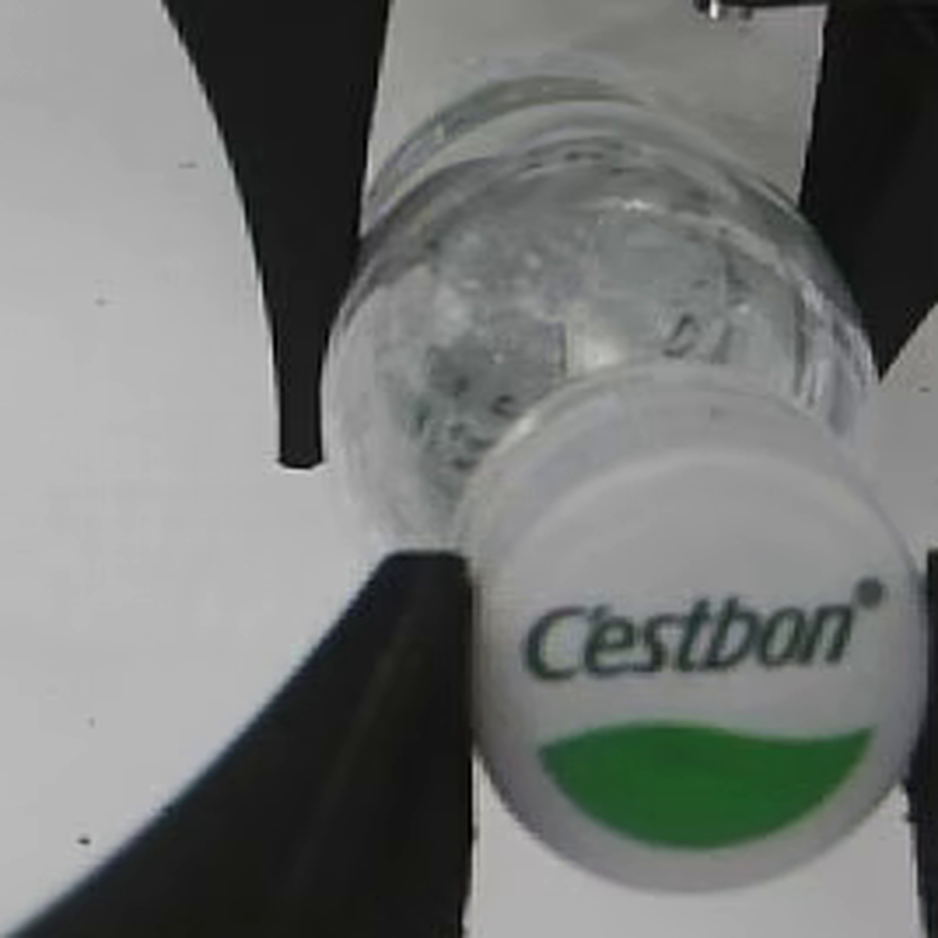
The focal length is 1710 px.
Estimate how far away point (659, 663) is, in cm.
10.6
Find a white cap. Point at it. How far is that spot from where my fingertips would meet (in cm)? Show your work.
Where the fingertips would meet: pixel (702, 688), depth ≈ 12.1 cm
White cap: pixel (698, 586), depth ≈ 10.6 cm
Ahead = object depth - fingertip depth = 10.6 - 12.1 = -1.5 cm
Right of the fingertips ≈ 0.0 cm
Down from the fingertips ≈ -1.0 cm
Straight-line distance = √(ahead² + right² + down²) = √((-1.5)² + 0.0² + (-1.0)²) = 1.8 cm
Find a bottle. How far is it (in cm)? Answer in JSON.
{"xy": [666, 645], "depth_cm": 10.6}
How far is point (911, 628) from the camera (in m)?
0.11
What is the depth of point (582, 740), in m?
0.11
